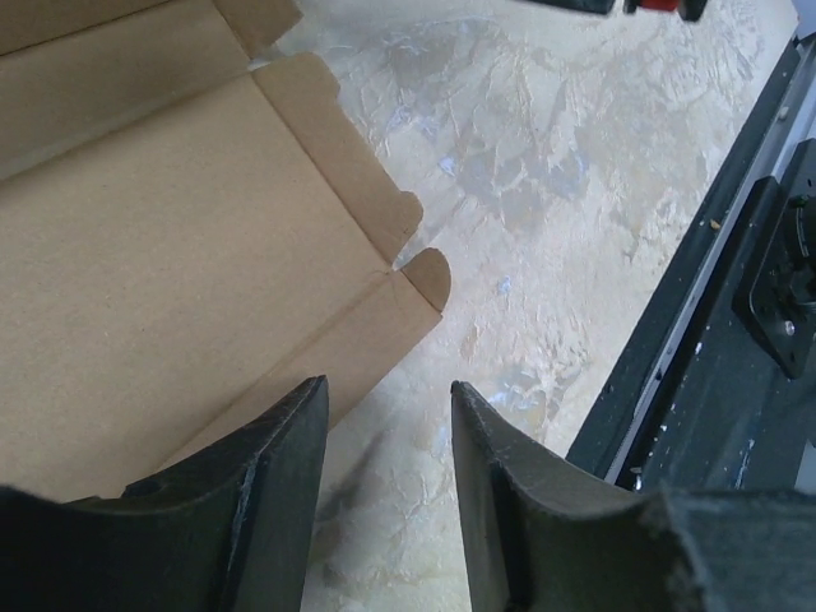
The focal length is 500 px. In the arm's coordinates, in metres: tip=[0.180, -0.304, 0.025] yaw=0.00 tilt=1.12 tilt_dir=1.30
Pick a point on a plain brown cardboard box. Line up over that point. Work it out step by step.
Plain brown cardboard box: at (196, 255)
Going straight down, the gripper lands at: (367, 394)
Error right in the picture ≈ -0.055 m
Error up in the picture ≈ 0.037 m
Picture right, in the arm's axes = (cos(yaw), sin(yaw)) = (cos(0.00), sin(0.00)) = (1.000, 0.000)
Picture up, in the arm's axes = (-sin(yaw), cos(yaw)) = (0.000, 1.000)
Move = error right × picture right + error up × picture up = -0.055 × (1.000, 0.000) + 0.037 × (0.000, 1.000) = (-0.055, 0.037) m
Target = tip + move = (0.180, -0.304) + (-0.055, 0.037) = (0.125, -0.267) m
Distance to move = √((-0.055)² + 0.037²) = 0.066 m
Lined up before moving (within 0.02 m)? 0.066 ≥ 0.02, so no
